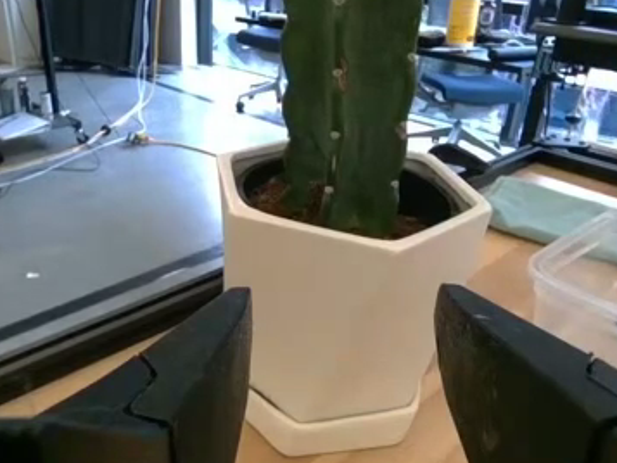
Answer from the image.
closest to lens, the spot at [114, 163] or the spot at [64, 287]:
spot at [64, 287]
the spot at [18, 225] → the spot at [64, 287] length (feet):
1.7
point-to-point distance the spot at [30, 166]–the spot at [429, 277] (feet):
8.9
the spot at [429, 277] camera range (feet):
0.9
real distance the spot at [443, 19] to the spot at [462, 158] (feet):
5.8
